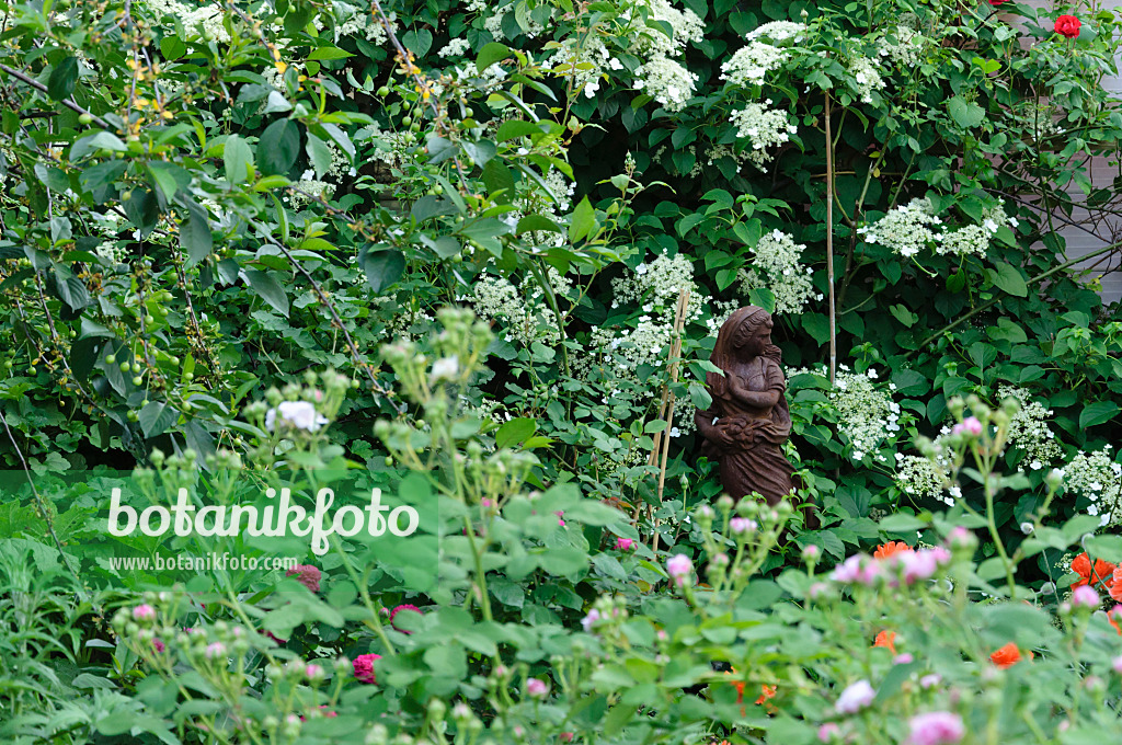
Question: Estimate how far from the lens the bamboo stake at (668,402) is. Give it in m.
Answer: 2.65m.

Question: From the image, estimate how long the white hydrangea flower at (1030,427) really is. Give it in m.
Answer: 0.19m.

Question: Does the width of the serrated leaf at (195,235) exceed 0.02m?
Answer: Yep.

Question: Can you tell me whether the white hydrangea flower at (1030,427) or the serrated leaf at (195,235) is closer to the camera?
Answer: The serrated leaf.

